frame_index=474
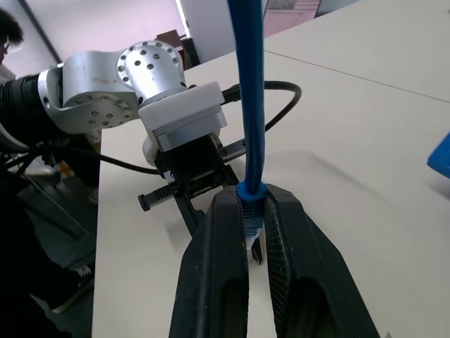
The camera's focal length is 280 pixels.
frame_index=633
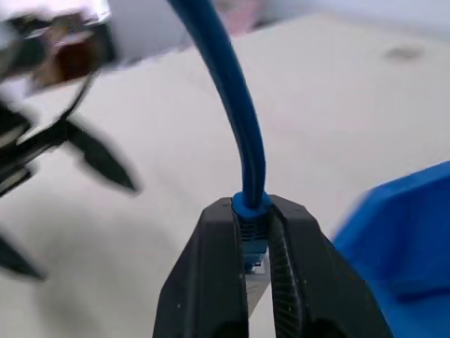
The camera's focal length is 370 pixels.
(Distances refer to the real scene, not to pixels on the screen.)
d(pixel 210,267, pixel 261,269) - 4.1 centimetres
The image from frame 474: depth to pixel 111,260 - 24.8 centimetres
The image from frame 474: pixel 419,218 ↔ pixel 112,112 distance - 25.9 centimetres
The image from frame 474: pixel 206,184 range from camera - 21.8 centimetres
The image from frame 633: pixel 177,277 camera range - 6.8 centimetres
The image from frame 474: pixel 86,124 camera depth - 24.8 centimetres
